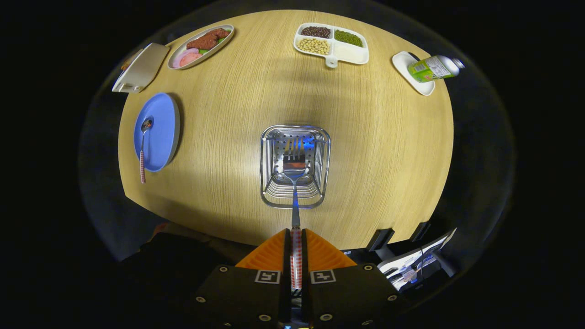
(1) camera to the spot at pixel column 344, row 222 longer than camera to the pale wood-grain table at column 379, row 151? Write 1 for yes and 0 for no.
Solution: 1
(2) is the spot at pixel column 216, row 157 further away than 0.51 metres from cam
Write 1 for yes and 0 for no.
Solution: 0
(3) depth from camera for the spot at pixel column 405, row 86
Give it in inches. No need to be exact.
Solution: The camera is 8 inches from the spot at pixel column 405, row 86.
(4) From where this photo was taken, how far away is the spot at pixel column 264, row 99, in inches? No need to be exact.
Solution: Roughly 9 inches.
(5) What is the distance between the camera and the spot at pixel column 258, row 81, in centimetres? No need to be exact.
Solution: That's 22 centimetres.
